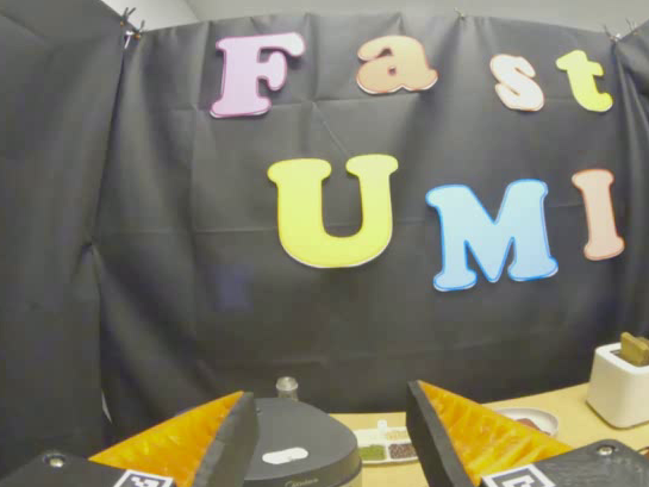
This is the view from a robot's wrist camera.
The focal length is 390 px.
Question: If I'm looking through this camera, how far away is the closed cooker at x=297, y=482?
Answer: 34.5 centimeters

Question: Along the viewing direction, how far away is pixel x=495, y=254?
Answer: 97.1 centimeters

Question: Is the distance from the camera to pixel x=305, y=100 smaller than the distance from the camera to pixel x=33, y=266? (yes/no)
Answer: no

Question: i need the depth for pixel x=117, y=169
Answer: 100.3 centimeters

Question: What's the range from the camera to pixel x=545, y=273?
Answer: 94.9 centimeters

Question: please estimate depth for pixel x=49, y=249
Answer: 79.9 centimeters

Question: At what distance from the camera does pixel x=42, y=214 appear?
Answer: 78.1 centimeters

